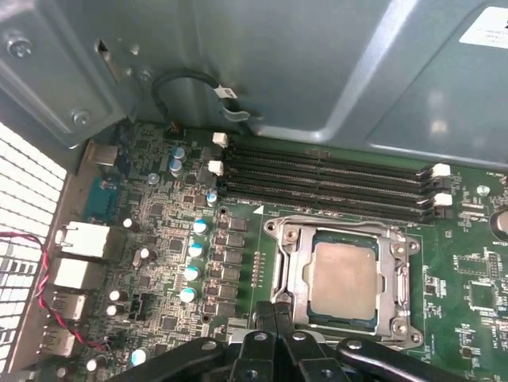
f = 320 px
Operator: What's farther from the viewpoint: the silvery-grey cpu cover @ (292, 267) or the grey case wall @ (318, 72)?
Robot: the silvery-grey cpu cover
Operator: Give me the range from the camera to the green circuit board @ (160, 239).
Robot: 7.8 inches
Operator: Quick one: depth of the spot at (36, 336)?
Robot: 6.3 inches
Operator: How far is the spot at (195, 211) from me, looking through this camera?
Robot: 8.1 inches
Operator: Please report the distance between the lens and the spot at (265, 255).
Robot: 7.8 inches
Operator: I'd like the distance from the camera to the spot at (63, 308).
Robot: 6.7 inches
Operator: How far from the camera would you say the spot at (250, 184) is?
Robot: 8.3 inches
Operator: The spot at (422, 161) is how far from the camera?
Robot: 8.8 inches
